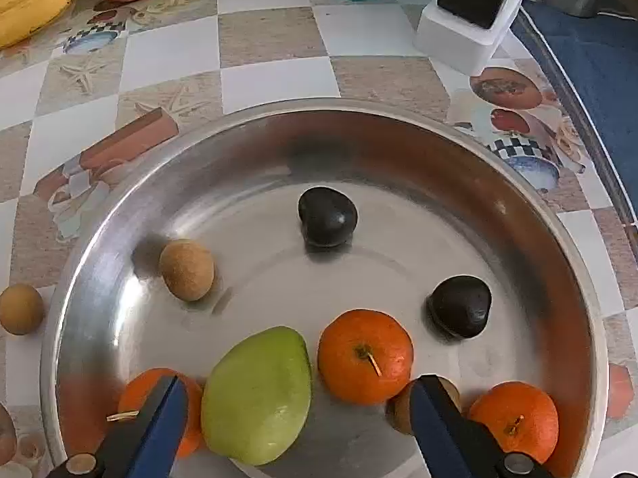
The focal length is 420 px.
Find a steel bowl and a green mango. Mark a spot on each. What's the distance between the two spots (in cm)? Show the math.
Steel bowl: at (555, 243), depth ≈ 15.7 cm
Green mango: at (259, 395), depth ≈ 13.9 cm
Difference in the image plane ≈ 13.9 cm
Depth difference = 15.7 - 13.9 = 1.8 cm
Distance = √(difference in the image plane² + depth difference²) = √(13.9² + 1.8²) = 14.0 cm
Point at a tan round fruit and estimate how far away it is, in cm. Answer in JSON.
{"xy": [187, 269], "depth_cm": 17.1}
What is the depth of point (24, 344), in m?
0.18
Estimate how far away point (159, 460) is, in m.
0.08
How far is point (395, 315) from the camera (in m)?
0.18
